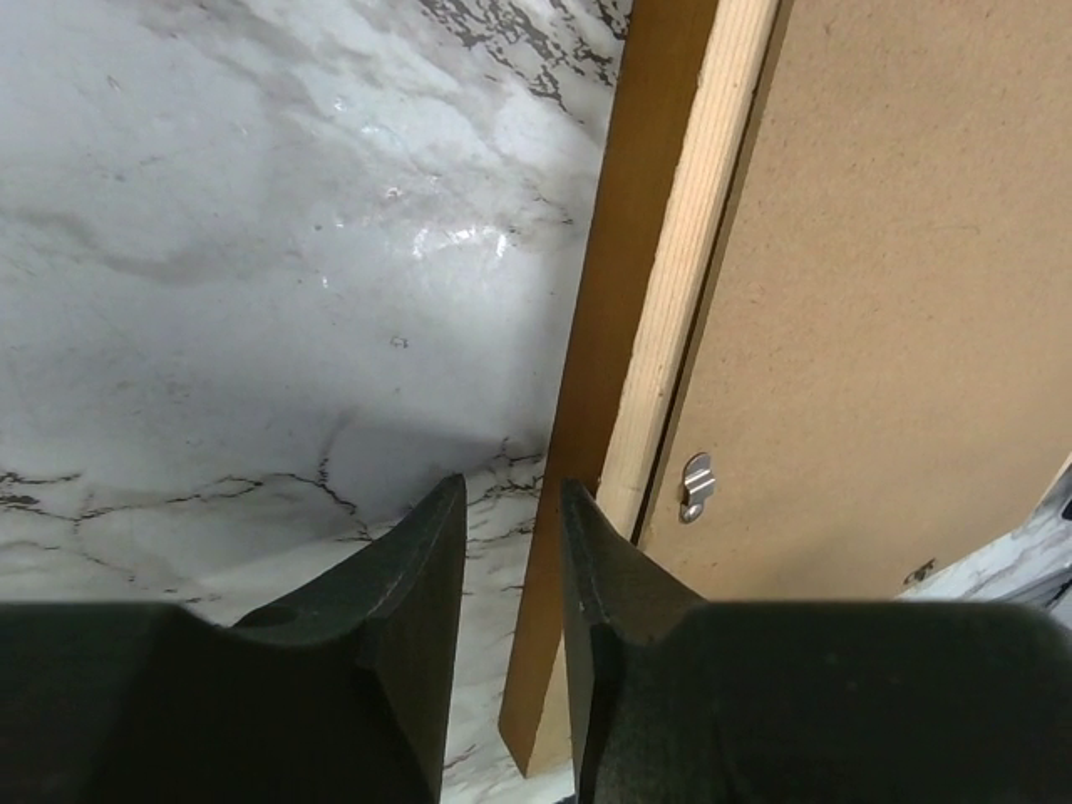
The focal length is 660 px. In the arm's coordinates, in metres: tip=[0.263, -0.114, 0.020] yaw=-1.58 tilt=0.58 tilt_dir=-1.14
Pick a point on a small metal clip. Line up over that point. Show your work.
Small metal clip: at (697, 478)
Going straight down, the gripper lands at: (494, 471)
Offset right in the image ≈ 0.044 m
Offset up in the image ≈ -0.007 m
Image right, in the arm's axes = (cos(yaw), sin(yaw)) = (cos(-1.58), sin(-1.58)) = (-0.009, -1.000)
Image up, in the arm's axes = (-sin(yaw), cos(yaw)) = (1.000, -0.009)
Move = offset right * image right + offset up * image up = 0.044 * (-0.009, -1.000) + (-0.007) * (1.000, -0.009) = (-0.007, -0.044) m
Target = tip + move = (0.263, -0.114) + (-0.007, -0.044) = (0.256, -0.158) m
Length of the move = sqrt((-0.007)^2 + (-0.044)^2) = 0.045 m
Lined up to begin with (within 0.02 m)? 0.045 >= 0.02, so no
